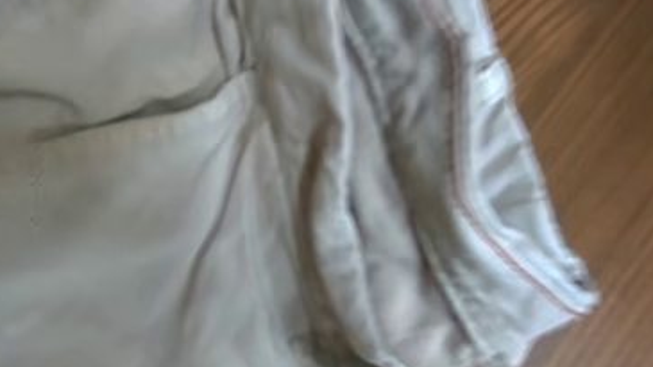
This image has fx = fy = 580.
Of the surface at (x=394, y=147) and the surface at (x=106, y=160), which one is farther from the camera? Answer in a sentence.
Comparing the surface at (x=394, y=147) and the surface at (x=106, y=160), the more distant object is the surface at (x=394, y=147).
Of the surface at (x=210, y=178) and the surface at (x=487, y=140), which one is farther from the camera? Answer in a sentence.
Comparing the surface at (x=210, y=178) and the surface at (x=487, y=140), the more distant object is the surface at (x=487, y=140).
Of the surface at (x=319, y=238) and the surface at (x=551, y=253), which one is farther from the camera? Answer in a sentence.
Comparing the surface at (x=319, y=238) and the surface at (x=551, y=253), the more distant object is the surface at (x=551, y=253).
how far away is the surface at (x=602, y=294) from the camera in this shot
Answer in a sentence.
From the lens, the surface at (x=602, y=294) is about 32.1 cm away.
how far is the surface at (x=487, y=140) from the surface at (x=319, y=238) in real life
Answer in a sentence.
In the real scene, the surface at (x=319, y=238) and the surface at (x=487, y=140) are separated by 9.1 cm, point to point.
The surface at (x=551, y=253) from the surface at (x=210, y=178), distance? Answer in a sentence.
Measured point to point, the surface at (x=551, y=253) and the surface at (x=210, y=178) are 16.8 cm apart.
